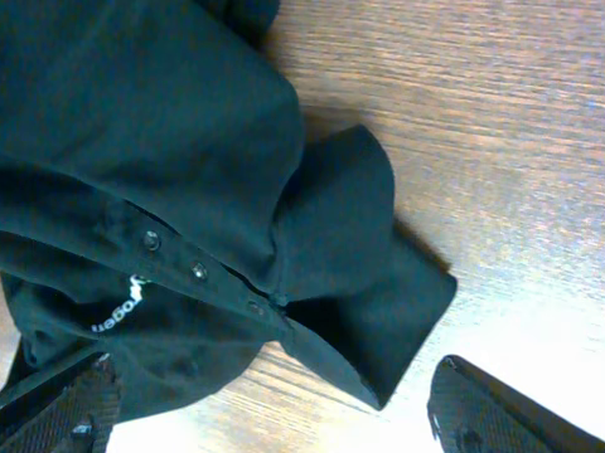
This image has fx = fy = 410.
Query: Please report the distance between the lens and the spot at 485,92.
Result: about 21.9 centimetres
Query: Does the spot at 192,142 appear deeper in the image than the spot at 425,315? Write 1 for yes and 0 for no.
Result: 0
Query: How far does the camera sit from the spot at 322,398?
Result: about 26.7 centimetres
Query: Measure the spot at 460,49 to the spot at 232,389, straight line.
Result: about 25.3 centimetres
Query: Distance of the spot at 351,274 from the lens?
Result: about 21.9 centimetres
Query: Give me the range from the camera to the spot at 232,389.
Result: about 28.3 centimetres
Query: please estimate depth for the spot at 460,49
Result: about 21.9 centimetres
